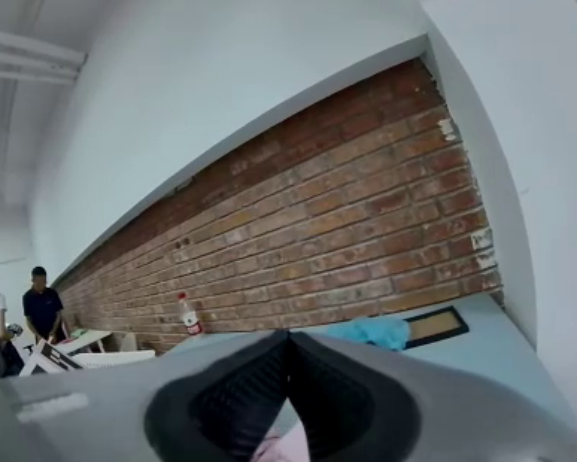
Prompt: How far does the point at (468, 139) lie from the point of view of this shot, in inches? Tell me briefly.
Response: I'd estimate 17.4 inches.

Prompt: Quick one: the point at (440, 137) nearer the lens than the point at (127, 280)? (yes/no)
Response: Yes

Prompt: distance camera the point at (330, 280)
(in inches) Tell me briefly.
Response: Its depth is about 27.7 inches.

